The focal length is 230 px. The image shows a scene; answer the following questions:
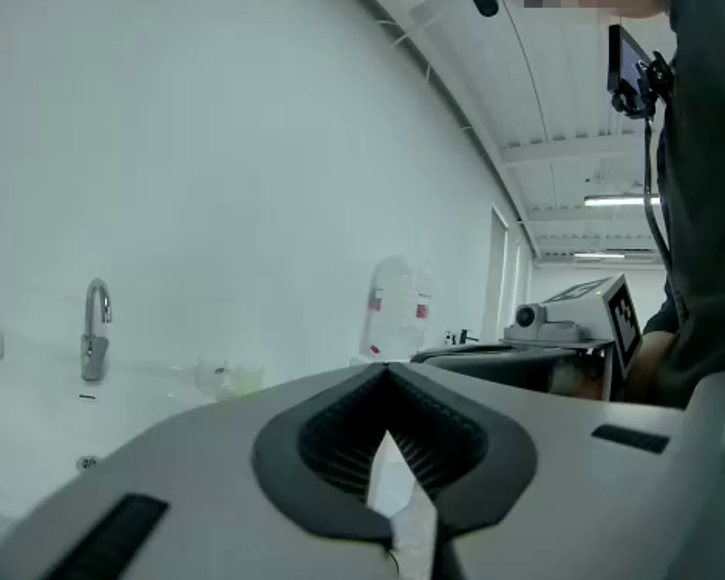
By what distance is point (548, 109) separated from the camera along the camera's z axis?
3.991ft

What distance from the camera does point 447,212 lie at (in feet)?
4.74

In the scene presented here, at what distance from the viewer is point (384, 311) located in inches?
43.13

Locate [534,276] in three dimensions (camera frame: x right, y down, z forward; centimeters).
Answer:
(279.7, -15.2, 326.1)

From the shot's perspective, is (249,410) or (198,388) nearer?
(249,410)

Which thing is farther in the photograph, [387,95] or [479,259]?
[479,259]

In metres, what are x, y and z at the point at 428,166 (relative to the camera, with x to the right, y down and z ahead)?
(0.403, -0.753, 1.261)

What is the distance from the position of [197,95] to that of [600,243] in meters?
4.53

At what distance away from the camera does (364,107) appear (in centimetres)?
89.1

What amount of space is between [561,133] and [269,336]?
2703mm

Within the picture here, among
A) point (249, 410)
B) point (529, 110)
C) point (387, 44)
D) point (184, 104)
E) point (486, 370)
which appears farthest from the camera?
point (529, 110)

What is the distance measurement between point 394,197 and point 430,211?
0.33 metres

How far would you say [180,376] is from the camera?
57.9cm

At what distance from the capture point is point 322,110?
762 millimetres

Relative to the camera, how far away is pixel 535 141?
1.61 meters

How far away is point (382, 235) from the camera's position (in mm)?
1073

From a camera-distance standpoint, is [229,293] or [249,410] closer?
[249,410]

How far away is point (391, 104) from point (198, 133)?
97.8cm

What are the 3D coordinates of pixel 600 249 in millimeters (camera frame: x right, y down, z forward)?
(3533, -469, 2457)

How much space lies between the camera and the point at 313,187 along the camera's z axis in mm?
803

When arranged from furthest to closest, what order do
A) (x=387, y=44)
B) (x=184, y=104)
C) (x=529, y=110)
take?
(x=529, y=110) → (x=387, y=44) → (x=184, y=104)

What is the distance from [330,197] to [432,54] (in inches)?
51.63

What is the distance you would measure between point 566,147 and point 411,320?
2.20 meters
